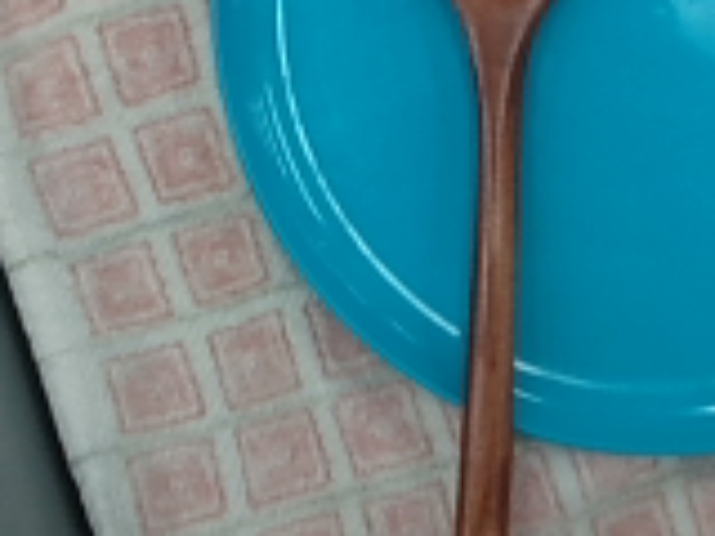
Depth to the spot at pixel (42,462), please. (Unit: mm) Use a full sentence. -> The z-distance from the camera to the spot at pixel (42,462) is 294 mm.
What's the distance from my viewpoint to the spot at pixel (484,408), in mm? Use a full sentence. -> The range from the camera to the spot at pixel (484,408) is 265 mm.
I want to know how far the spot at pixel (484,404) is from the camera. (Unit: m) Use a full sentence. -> From the viewpoint of this photo, the spot at pixel (484,404) is 0.265 m away.
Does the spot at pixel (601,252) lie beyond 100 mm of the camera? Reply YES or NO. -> YES.
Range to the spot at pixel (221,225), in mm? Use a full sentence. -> Measured from the camera, the spot at pixel (221,225) is 291 mm away.
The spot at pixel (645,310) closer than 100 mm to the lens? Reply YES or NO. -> NO.
